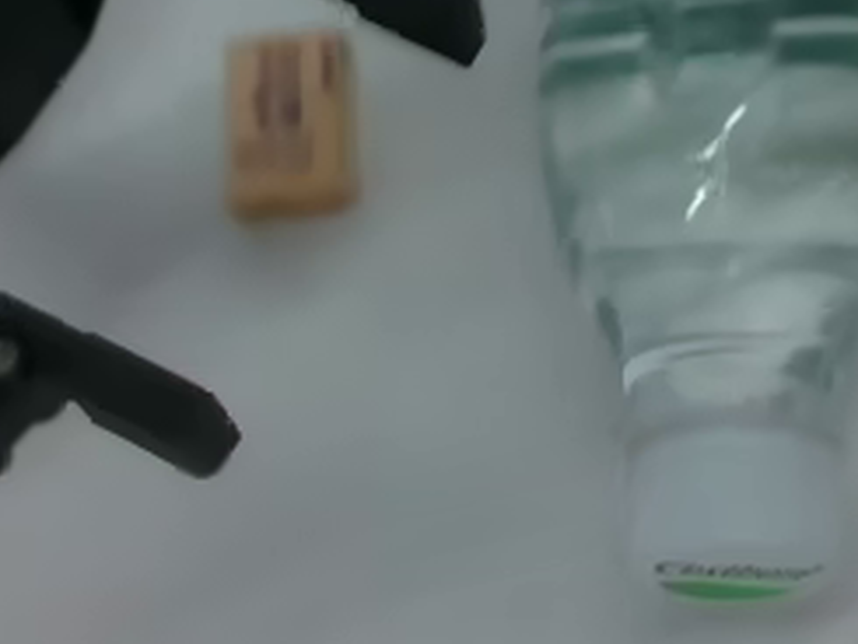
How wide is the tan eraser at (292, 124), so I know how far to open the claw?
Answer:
2.4 cm
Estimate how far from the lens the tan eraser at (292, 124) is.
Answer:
38.2 cm
